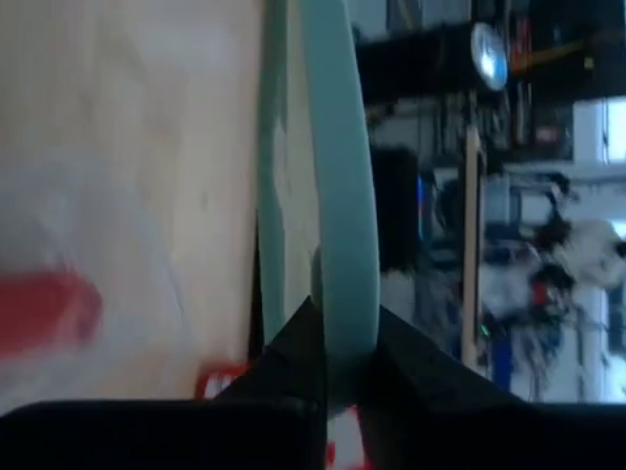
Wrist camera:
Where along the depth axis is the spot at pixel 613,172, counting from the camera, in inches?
145.8 inches
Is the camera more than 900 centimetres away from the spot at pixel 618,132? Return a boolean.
false
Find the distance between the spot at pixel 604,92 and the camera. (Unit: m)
3.403 metres
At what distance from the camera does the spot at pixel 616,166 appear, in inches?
145.9 inches
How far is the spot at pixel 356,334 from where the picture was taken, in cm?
7.4 centimetres
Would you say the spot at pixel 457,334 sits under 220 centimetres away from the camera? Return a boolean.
false
